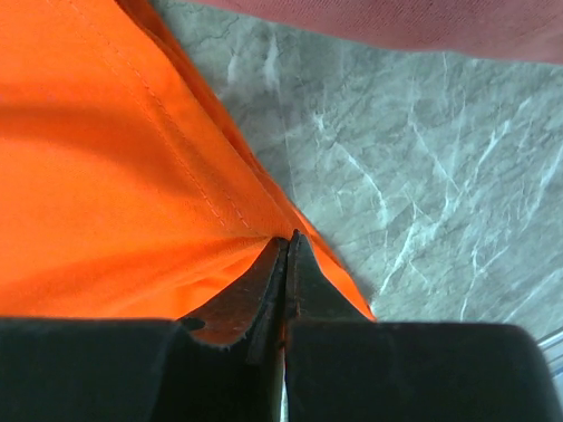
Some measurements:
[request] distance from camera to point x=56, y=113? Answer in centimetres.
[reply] 15.3
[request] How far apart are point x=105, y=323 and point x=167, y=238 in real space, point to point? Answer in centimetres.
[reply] 15.0
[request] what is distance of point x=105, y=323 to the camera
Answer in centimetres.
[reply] 3.6
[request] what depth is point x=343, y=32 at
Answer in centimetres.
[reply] 11.2
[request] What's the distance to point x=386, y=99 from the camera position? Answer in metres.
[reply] 0.196
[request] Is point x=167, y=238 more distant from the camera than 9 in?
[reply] no
